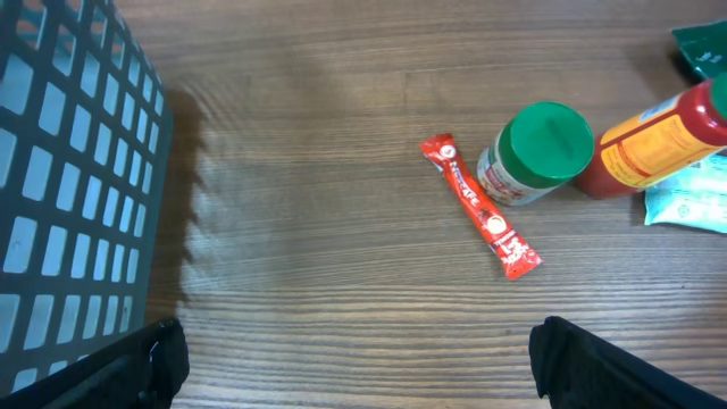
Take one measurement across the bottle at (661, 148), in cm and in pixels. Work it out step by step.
Real size ≈ 5.1 cm
Edge pixels: (643, 112), (673, 172)
Size in pixels = √((673 - 643)² + (172 - 112)²) = 67 px
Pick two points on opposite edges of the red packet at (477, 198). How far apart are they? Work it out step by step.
Real size ≈ 15.2 cm
Edge pixels: (435, 135), (526, 272)
Size in pixels = √((526 - 435)² + (272 - 135)²) = 164 px
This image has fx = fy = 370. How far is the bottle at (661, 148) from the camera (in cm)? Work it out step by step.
Depth = focal length × real size / size in pixels = 370 × 5.1 / 67 = 28.2 cm
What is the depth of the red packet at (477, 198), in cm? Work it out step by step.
Depth = focal length × real size / size in pixels = 370 × 15.2 / 164 = 34.3 cm
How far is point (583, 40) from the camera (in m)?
0.403
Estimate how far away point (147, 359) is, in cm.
7.9
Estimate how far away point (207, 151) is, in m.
0.369
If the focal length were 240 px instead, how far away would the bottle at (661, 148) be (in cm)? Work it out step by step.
Depth = focal length × real size / size in pixels = 240 × 5.1 / 67 = 18.3 cm
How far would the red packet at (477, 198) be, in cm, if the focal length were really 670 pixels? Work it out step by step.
Depth = focal length × real size / size in pixels = 670 × 15.2 / 164 = 62.1 cm
